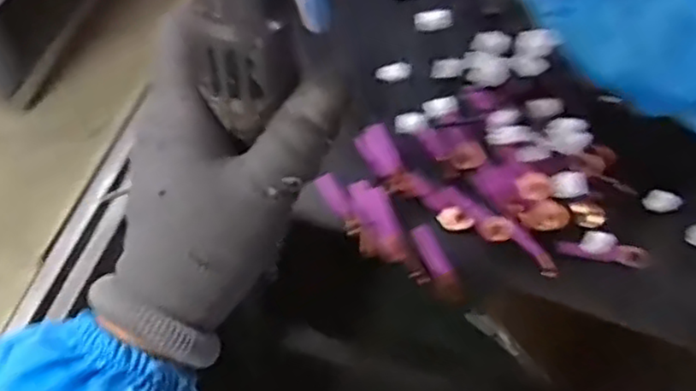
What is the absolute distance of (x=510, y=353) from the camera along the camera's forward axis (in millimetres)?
1159

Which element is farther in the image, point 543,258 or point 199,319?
point 543,258

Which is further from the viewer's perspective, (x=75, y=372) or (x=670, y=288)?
(x=670, y=288)

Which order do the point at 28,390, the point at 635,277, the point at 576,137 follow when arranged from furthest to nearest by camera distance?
1. the point at 635,277
2. the point at 576,137
3. the point at 28,390

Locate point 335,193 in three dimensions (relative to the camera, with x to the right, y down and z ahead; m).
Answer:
(-0.011, -0.002, 0.561)

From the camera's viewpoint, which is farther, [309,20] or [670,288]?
[670,288]

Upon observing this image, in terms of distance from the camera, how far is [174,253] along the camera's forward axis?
0.839 feet

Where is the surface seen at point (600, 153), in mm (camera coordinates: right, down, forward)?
(191, -32, 543)

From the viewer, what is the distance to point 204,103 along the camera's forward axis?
27.0cm

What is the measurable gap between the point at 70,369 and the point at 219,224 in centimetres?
7.6

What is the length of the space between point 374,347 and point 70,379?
3.186 ft

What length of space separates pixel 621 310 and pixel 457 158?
0.174m

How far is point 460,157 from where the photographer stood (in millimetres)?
562

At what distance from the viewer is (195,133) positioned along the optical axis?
0.866 ft

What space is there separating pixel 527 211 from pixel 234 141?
13.45 inches

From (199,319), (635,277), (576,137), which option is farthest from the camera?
(635,277)

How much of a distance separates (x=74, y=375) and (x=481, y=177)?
0.402m

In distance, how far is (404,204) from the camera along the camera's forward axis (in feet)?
1.909

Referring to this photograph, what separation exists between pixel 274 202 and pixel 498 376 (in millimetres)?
986

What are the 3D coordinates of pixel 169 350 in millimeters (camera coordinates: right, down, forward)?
(-68, 59, 256)

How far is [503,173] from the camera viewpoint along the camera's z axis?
567 mm

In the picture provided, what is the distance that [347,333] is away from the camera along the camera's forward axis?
1175 millimetres

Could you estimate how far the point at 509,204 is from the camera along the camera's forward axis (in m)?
0.571
